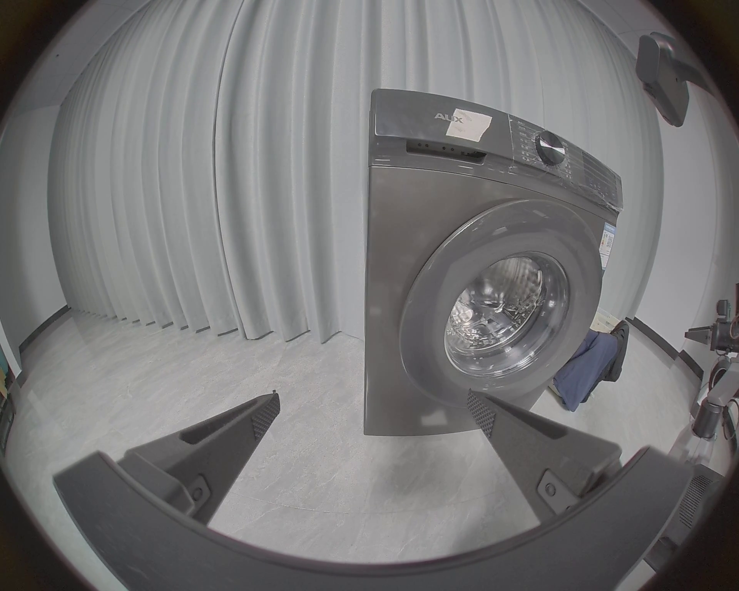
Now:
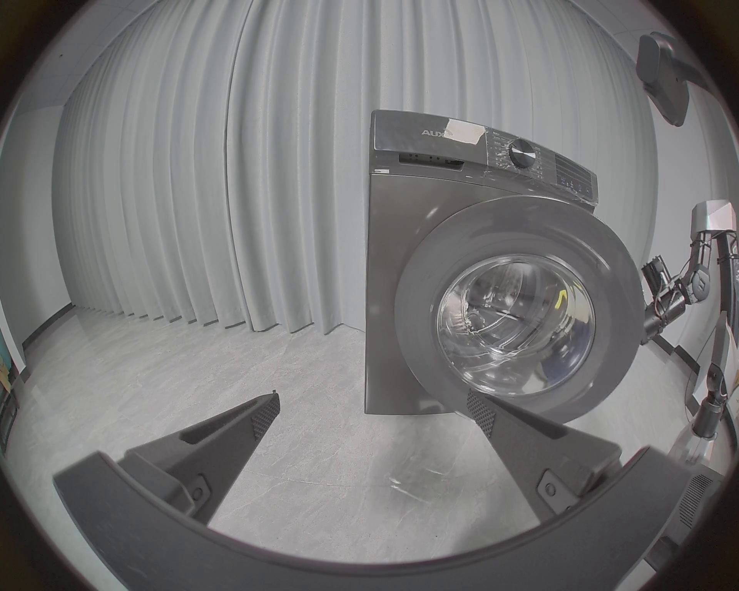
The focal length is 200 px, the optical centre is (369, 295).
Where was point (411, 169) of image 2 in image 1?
[421, 161]
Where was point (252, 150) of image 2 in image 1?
[242, 146]
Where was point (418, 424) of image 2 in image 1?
[421, 445]
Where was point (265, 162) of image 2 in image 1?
[256, 158]
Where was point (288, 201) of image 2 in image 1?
[280, 201]
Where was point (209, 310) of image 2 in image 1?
[200, 316]
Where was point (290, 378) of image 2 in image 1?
[285, 392]
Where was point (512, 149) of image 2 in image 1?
[539, 142]
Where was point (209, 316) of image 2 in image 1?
[200, 322]
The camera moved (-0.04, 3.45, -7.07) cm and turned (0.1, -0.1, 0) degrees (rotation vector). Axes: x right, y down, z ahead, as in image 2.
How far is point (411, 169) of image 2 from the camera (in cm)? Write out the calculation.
Match in image 1: (421, 161)
Lens distortion: too large to triangulate
Depth ≈ 31.6 cm
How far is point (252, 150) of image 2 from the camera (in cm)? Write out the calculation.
Match in image 1: (242, 146)
Lens distortion: too large to triangulate
Depth ≈ 69.3 cm
